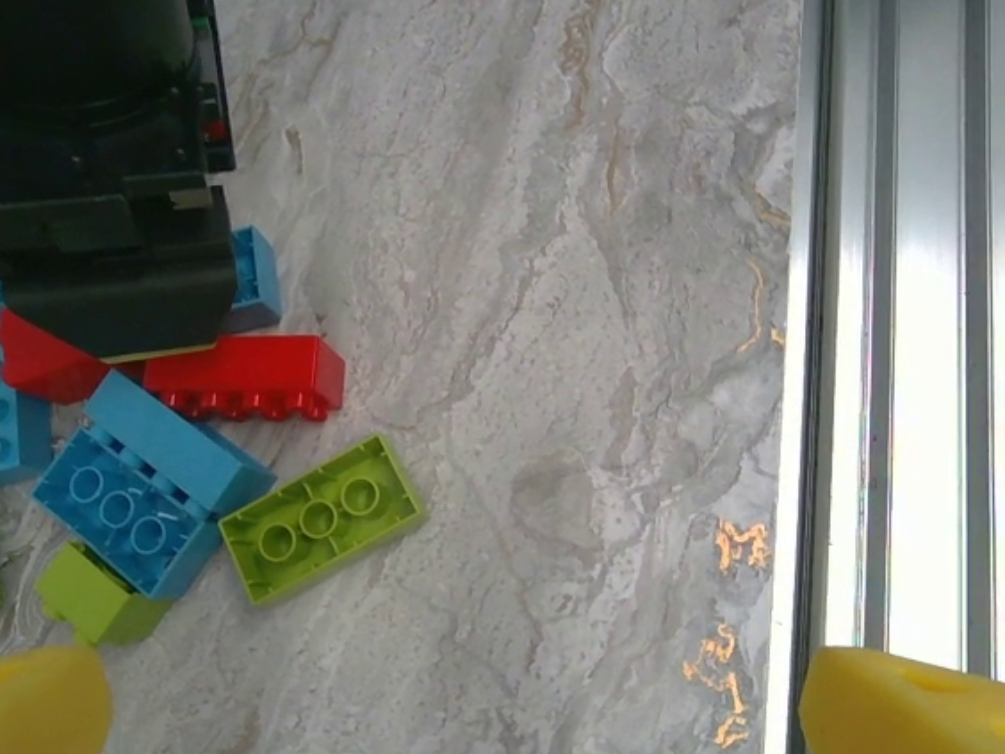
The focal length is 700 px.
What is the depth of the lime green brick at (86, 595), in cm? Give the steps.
Real size ≈ 4.1 cm
Edge pixels: (47, 570), (147, 635)
Size in the image = √((147 − 47)² + (635 − 570)²) = 119 px
Distance from the camera = focal length × real size ÷ size in the image = 700 × 4.1 ÷ 119 = 24.1 cm
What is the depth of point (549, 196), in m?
0.27
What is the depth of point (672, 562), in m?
0.23
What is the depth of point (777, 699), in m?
0.22
